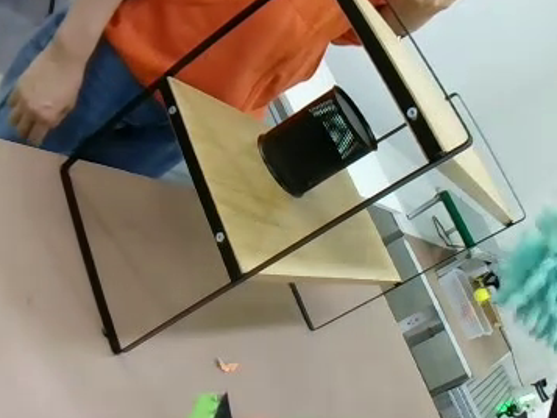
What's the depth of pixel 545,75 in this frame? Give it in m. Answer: Around 2.886 meters.
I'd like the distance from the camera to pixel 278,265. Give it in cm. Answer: It's roughly 50.3 centimeters from the lens.
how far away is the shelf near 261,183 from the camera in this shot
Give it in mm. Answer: 545 millimeters.
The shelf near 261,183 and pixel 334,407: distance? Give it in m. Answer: They're about 0.438 meters apart.
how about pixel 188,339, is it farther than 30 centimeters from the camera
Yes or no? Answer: yes
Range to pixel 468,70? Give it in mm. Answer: I'd estimate 2646 millimeters.
